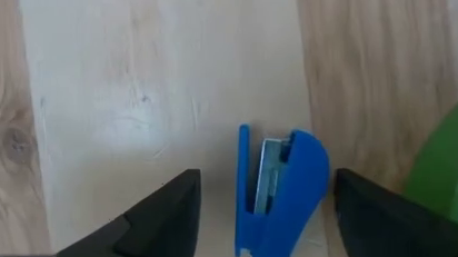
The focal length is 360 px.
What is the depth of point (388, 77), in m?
0.11
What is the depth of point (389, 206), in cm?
7.9
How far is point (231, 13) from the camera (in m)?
0.11
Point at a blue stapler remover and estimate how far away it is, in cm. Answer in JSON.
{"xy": [280, 197], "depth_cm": 10.0}
